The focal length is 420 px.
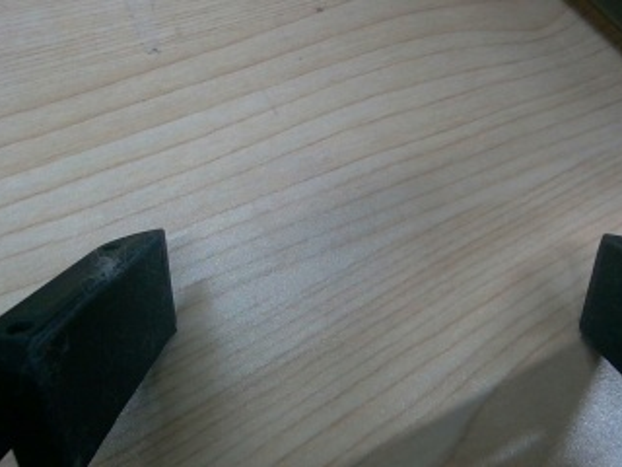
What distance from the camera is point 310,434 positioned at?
8.9 cm

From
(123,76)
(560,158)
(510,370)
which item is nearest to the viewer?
(510,370)

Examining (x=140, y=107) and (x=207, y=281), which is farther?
(x=140, y=107)

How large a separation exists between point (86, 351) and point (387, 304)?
62 millimetres

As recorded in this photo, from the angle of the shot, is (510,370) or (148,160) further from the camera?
(148,160)

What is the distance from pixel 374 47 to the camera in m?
0.134

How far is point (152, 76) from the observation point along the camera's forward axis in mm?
134

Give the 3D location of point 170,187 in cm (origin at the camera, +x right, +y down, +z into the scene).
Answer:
(-3.8, -1.2, 11.7)

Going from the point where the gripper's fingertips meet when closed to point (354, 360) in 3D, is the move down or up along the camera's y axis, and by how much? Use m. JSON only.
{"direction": "down", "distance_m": 0.021}

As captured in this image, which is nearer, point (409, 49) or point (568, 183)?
point (568, 183)

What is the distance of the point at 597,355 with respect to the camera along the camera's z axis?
0.091m

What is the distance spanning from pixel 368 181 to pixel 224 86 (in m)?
0.055

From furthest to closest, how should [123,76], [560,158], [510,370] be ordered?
[123,76] → [560,158] → [510,370]

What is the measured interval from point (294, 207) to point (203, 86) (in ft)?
0.168

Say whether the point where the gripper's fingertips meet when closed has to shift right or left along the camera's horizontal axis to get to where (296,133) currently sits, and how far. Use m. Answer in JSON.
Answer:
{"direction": "left", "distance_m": 0.021}

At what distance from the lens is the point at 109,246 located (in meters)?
0.081

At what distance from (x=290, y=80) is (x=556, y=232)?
8.7cm

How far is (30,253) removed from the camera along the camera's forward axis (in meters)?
0.111

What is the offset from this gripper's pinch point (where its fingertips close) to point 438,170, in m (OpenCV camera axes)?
(0.018, -0.025, 0.001)

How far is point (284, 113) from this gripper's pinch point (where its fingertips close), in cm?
5.1

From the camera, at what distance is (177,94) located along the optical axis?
130 mm

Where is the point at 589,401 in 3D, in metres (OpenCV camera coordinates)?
(0.061, 0.037, 0.087)

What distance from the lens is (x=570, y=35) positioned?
0.132 meters

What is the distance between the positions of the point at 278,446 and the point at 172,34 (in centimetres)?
12.8

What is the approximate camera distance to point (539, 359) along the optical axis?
0.092 m

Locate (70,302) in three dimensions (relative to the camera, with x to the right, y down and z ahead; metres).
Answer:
(-0.035, 0.010, 0.063)

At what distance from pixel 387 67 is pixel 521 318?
0.084 m
